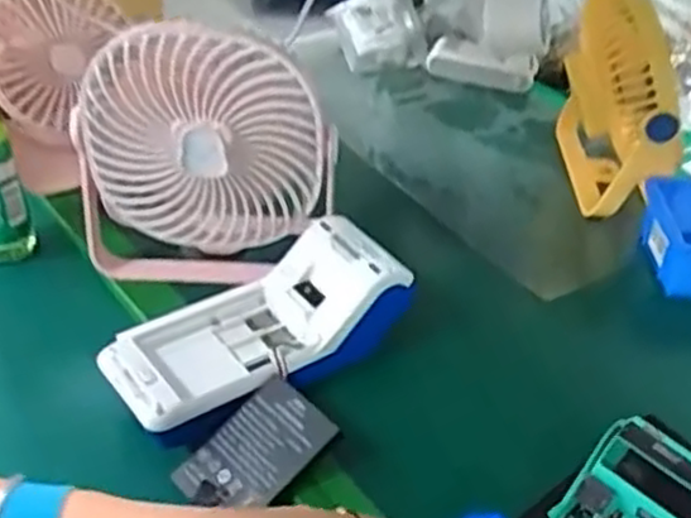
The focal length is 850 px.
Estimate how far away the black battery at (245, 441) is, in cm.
48.9
